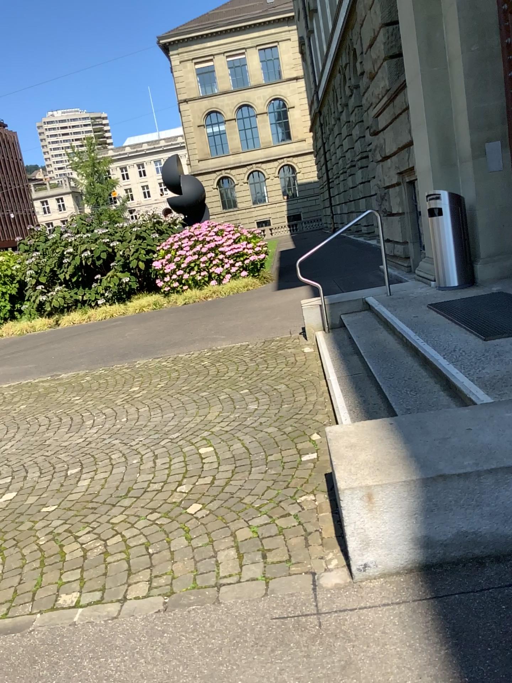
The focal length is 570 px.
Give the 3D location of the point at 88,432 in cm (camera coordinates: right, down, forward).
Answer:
(-139, 82, 472)

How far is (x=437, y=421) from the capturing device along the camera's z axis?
2.59 m

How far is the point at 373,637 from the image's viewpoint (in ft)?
6.40

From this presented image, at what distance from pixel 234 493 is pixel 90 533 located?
801mm

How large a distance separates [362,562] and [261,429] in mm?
1904

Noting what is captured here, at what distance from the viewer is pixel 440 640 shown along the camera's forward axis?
188 cm

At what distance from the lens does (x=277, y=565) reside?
97.1 inches

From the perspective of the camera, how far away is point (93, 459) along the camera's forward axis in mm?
4102

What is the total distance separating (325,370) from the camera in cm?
495

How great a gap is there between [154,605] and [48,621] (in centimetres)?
47

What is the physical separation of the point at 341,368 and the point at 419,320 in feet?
2.52

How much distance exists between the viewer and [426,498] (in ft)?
7.31

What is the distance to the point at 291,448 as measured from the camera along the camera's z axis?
12.1ft

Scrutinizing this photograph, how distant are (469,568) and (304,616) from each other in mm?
674

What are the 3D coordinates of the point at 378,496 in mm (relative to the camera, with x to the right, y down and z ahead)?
(489, 640, 2230)

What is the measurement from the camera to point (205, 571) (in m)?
2.52

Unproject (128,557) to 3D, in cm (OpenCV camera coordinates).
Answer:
(-62, 109, 274)

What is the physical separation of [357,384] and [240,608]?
2319 millimetres
